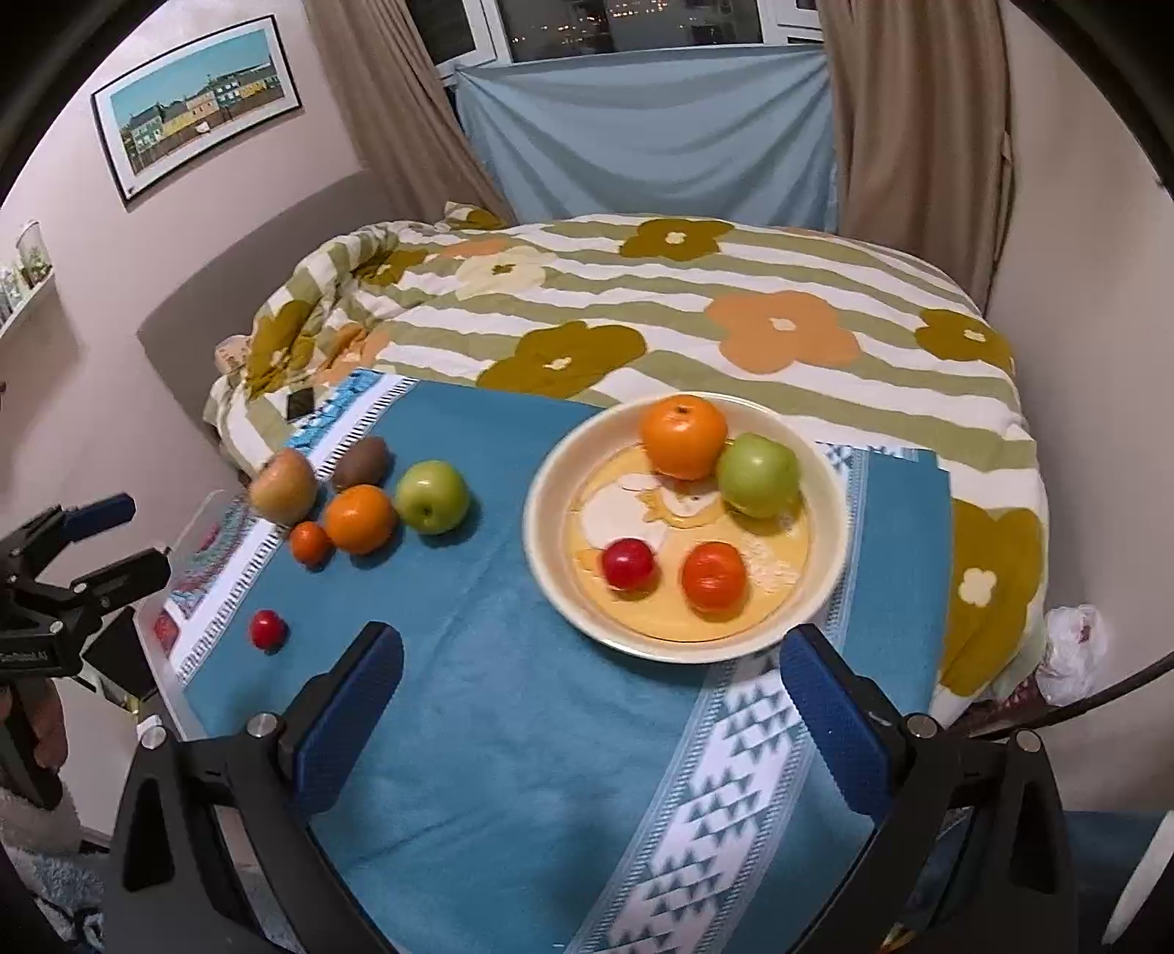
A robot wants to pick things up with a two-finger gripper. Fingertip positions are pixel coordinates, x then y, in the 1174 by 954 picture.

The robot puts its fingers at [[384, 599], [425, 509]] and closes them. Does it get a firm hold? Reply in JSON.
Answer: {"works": false, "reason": "finger_hits_object"}

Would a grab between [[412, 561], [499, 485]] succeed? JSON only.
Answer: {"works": false, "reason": "slips"}

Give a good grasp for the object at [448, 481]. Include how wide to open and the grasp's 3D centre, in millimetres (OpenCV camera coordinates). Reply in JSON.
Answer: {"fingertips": [[399, 536], [478, 478]], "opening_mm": 75, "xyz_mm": [-111, 4, 325]}

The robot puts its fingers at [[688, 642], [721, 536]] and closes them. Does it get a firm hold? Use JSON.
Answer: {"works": true}

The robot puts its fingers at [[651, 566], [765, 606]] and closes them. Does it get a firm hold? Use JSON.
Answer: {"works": false, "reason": "blocked"}

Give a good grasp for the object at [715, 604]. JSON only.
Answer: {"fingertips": [[663, 583], [763, 591]]}

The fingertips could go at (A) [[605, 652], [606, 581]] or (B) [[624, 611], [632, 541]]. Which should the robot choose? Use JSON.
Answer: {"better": "B", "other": "finger_hits_object"}

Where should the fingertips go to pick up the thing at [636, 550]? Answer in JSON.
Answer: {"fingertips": [[587, 572], [671, 568]]}

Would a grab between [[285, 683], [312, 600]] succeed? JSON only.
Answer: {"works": false, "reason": "misses"}

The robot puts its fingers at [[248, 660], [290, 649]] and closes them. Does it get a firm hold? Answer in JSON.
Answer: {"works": false, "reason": "slips"}

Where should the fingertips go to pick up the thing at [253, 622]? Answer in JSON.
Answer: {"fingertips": [[259, 663], [287, 605]]}

